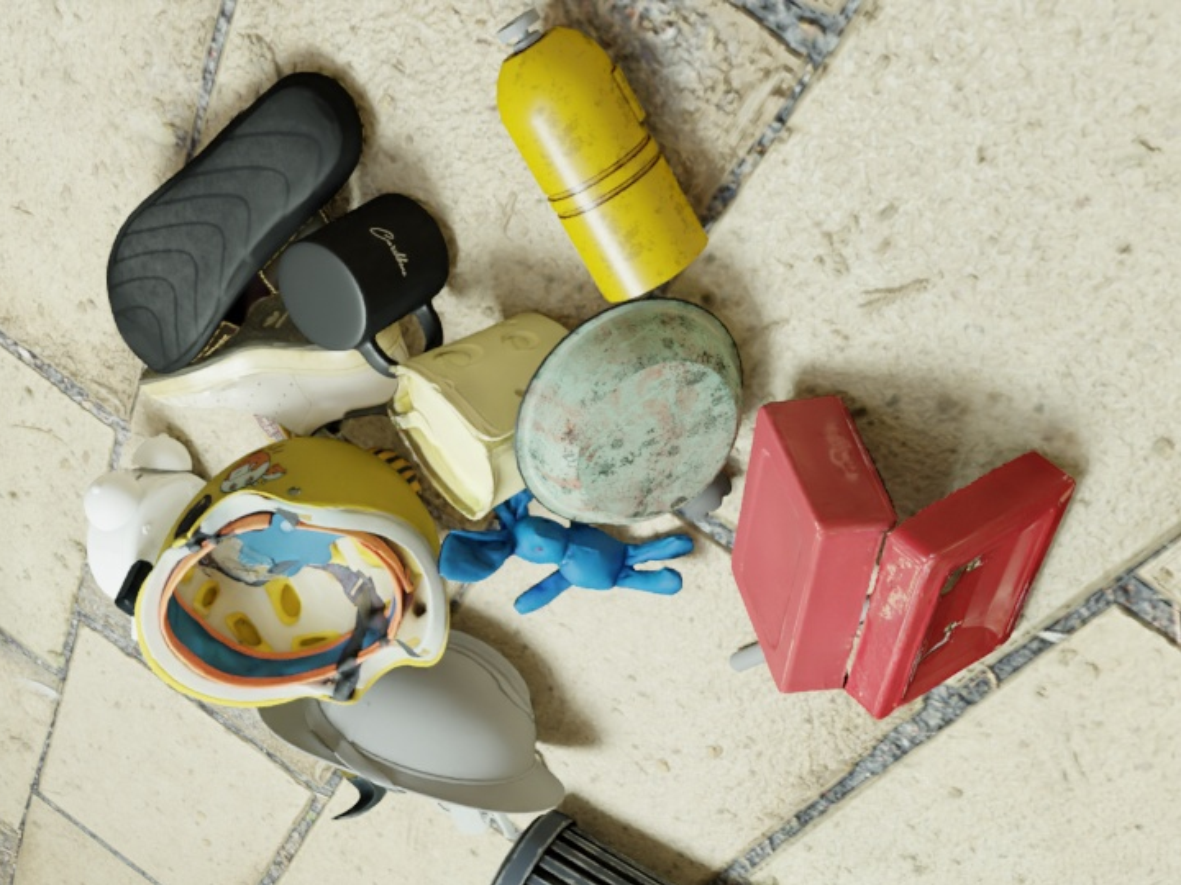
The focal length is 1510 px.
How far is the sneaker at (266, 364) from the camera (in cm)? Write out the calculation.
Opposite edges: (139, 393), (393, 380)
Physical size across the line of sight ≈ 19.2 cm
Size in pixels = √((393 − 139)² + (393 − 380)²) = 254 px
Depth = focal length × physical size / size in pixels = 1510 × 19.2 / 254 = 114.1 cm
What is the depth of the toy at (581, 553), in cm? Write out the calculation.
Opposite edges: (448, 531), (674, 593)
Physical size across the line of sight ≈ 16.9 cm
Size in pixels = √((674 − 448)² + (593 − 531)²) = 234 px
Depth = focal length × physical size / size in pixels = 1510 × 16.9 / 234 = 109.1 cm
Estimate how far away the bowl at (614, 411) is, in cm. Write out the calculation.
Opposite edges: (517, 415), (739, 415)
Physical size across the line of sight ≈ 13.7 cm
Size in pixels = 739 − 517 = 222 px
Depth = focal length × physical size / size in pixels = 1510 × 13.7 / 222 = 93.2 cm
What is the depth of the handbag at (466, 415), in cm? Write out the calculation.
Opposite edges: (479, 330), (479, 520)
Physical size across the line of sight ≈ 12.4 cm
Size in pixels = 520 − 330 = 190 px
Depth = focal length × physical size / size in pixels = 1510 × 12.4 / 190 = 98.5 cm
